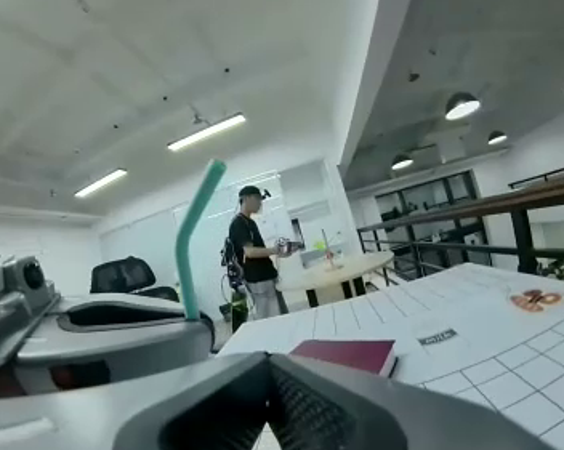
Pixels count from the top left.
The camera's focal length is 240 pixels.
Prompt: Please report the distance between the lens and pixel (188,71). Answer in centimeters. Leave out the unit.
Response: 292.0

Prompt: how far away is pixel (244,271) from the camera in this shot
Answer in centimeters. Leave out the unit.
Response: 200.5

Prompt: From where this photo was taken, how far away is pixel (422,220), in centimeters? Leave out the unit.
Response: 160.6

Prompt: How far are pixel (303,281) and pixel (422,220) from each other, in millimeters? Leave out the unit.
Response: 966

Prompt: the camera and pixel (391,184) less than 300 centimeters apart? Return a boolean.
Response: False

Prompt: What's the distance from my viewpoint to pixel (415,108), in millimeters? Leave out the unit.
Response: 4501

